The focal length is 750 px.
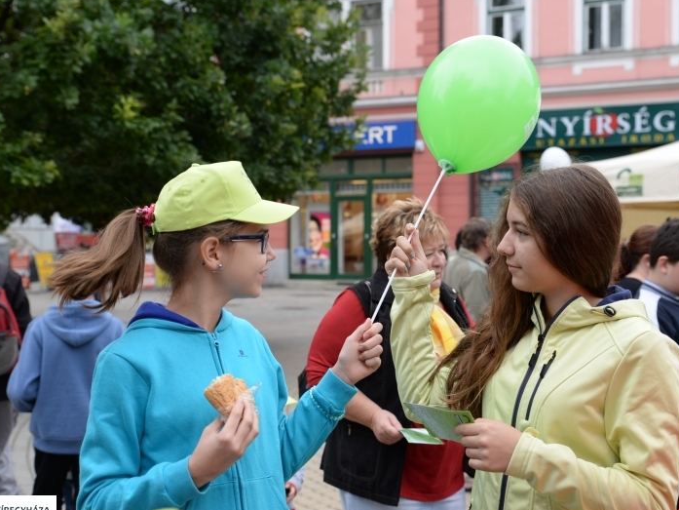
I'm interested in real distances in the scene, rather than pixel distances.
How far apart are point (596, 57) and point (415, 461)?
1704 cm

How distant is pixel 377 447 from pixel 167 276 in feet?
3.97

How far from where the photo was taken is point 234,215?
2.13 metres

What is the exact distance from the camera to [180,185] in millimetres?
2110

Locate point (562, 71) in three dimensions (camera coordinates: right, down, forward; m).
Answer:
(5.47, -4.49, 18.36)

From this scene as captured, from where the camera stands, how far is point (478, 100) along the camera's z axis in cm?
244

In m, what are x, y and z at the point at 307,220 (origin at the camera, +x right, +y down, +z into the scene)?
(-0.97, -1.03, 22.75)

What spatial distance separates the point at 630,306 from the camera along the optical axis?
6.45 feet

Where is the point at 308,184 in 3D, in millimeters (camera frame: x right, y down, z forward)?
(-437, -985, 10558)

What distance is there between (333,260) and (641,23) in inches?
410

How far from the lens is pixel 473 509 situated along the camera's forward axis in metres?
2.16

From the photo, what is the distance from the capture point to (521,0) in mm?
18584

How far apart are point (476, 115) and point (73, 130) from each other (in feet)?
23.1

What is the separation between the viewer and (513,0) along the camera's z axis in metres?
18.7

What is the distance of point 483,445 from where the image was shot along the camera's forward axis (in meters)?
1.84

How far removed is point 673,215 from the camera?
26.3ft

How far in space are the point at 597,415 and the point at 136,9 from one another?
26.7ft

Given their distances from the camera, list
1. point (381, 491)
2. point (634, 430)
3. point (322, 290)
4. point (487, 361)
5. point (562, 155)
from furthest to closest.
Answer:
point (322, 290) > point (562, 155) > point (381, 491) > point (487, 361) > point (634, 430)

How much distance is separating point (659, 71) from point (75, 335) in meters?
16.6

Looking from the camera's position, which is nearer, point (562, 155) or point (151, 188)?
point (562, 155)

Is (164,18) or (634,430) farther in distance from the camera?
(164,18)

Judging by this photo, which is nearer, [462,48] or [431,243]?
[462,48]

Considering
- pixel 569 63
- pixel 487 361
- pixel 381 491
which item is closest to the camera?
pixel 487 361
